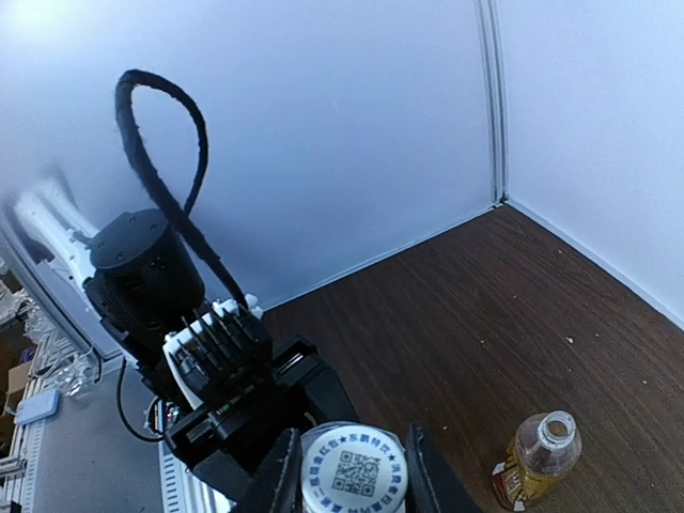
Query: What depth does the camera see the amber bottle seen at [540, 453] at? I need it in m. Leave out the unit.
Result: 0.239
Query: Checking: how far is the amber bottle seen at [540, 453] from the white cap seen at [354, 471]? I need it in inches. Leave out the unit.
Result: 9.8
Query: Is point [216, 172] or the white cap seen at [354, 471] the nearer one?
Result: white cap seen at [354, 471]
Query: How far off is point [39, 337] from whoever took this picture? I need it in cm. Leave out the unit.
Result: 73.9
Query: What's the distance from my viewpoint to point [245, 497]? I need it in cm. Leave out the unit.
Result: 6.0
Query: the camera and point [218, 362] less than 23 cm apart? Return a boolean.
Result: true
